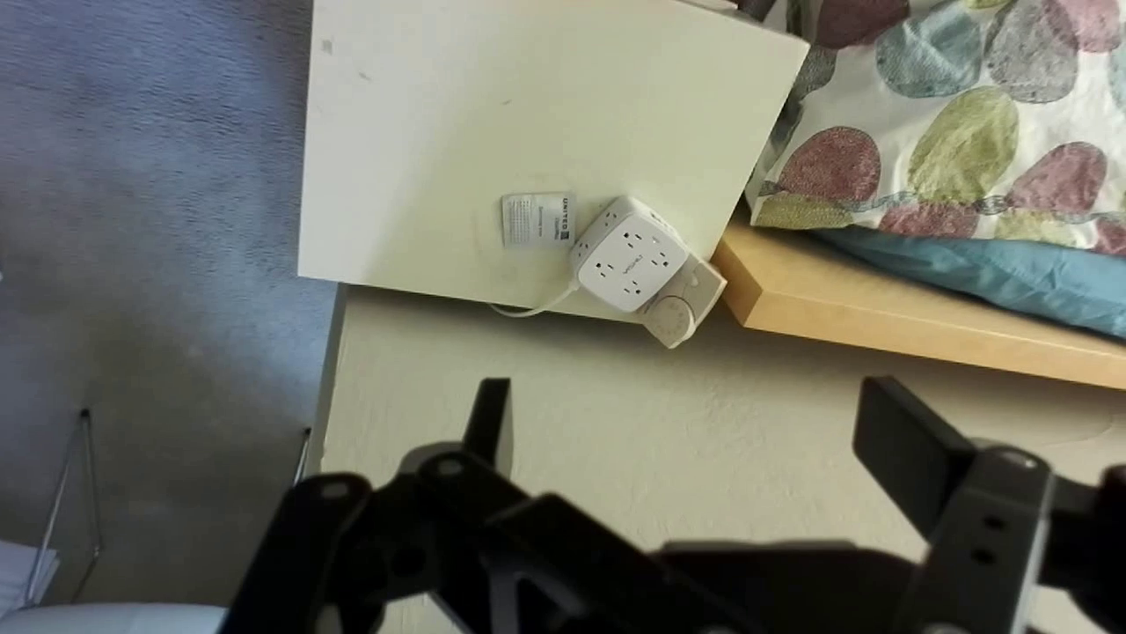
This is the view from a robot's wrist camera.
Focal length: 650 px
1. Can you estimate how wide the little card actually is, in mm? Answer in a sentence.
The width of the little card is 78 mm.
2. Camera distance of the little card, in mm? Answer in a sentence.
From the lens, the little card is about 696 mm away.
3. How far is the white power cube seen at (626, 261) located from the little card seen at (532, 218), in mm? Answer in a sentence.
Going straight from the white power cube to the little card covers 114 mm.
